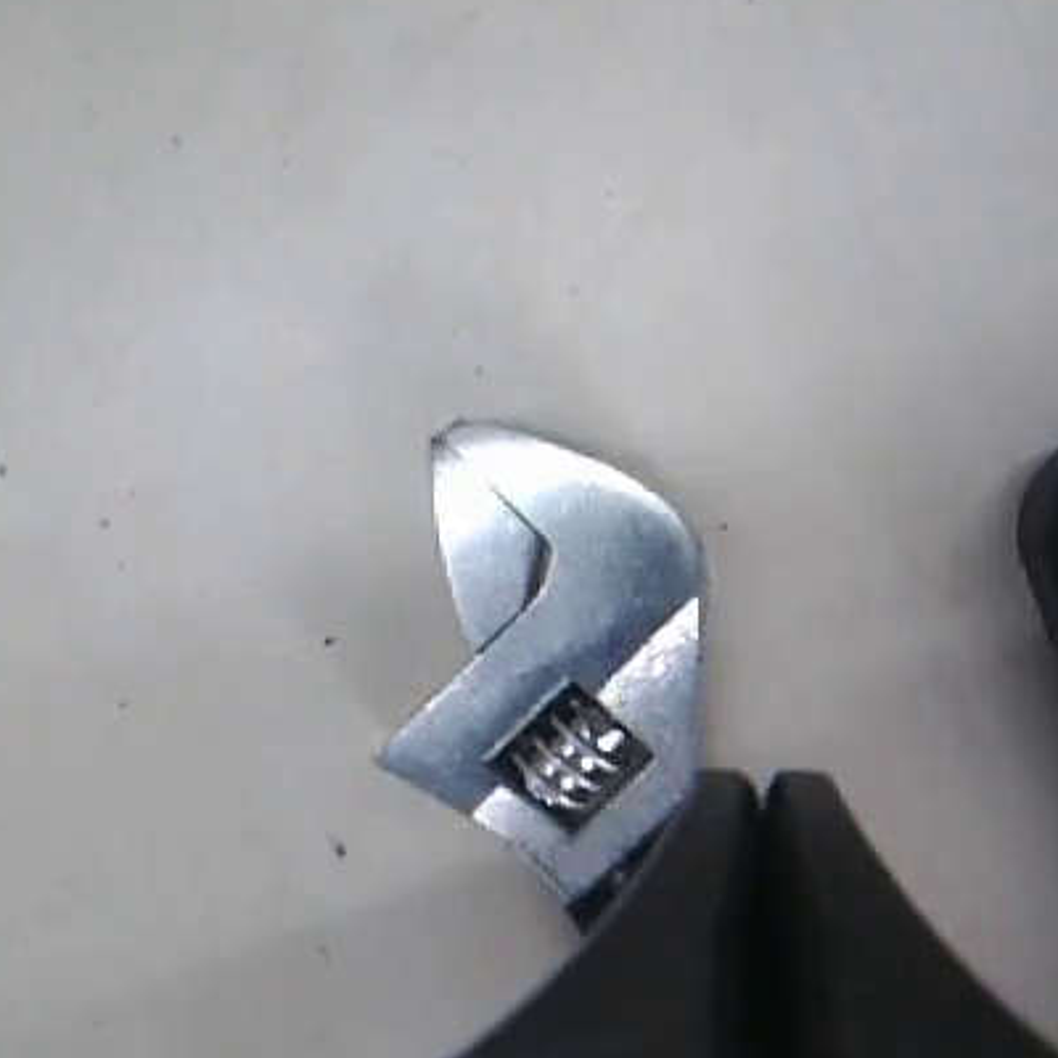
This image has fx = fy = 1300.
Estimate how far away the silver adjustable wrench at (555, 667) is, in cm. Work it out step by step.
True size ~ 5.5 cm
Edge pixels: (524, 853), (590, 459)
Apparent size = sqrt((590 - 524)**2 + (853 - 459)**2) = 399 px
Depth = focal length * true size / apparent size = 1300 * 5.5 / 399 = 17.9 cm
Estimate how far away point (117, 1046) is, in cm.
18.0
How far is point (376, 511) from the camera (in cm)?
17.6
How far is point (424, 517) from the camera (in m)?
0.176
